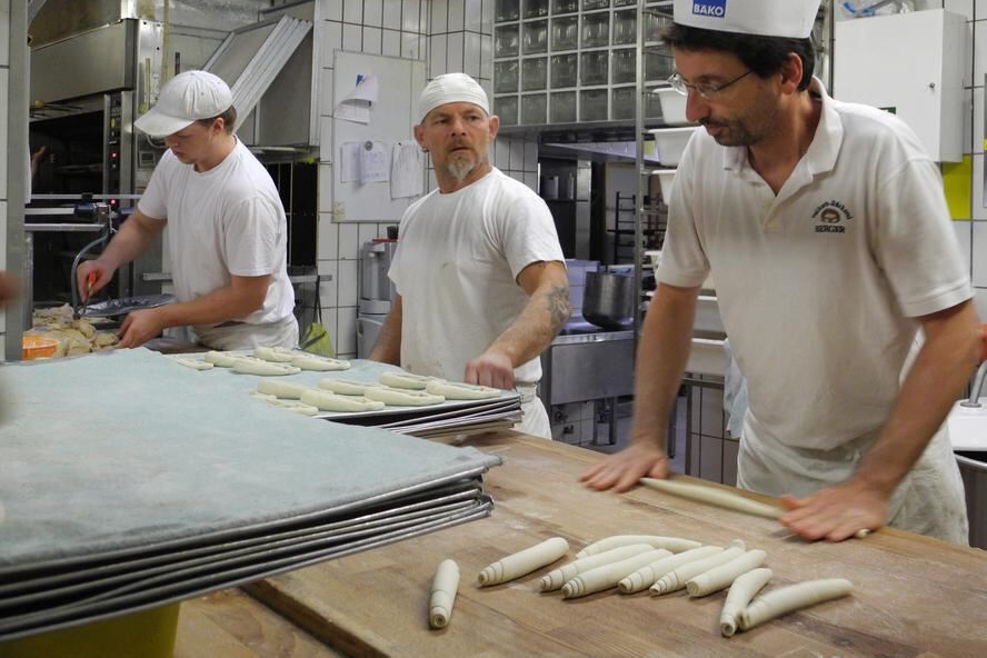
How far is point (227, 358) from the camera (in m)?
2.832
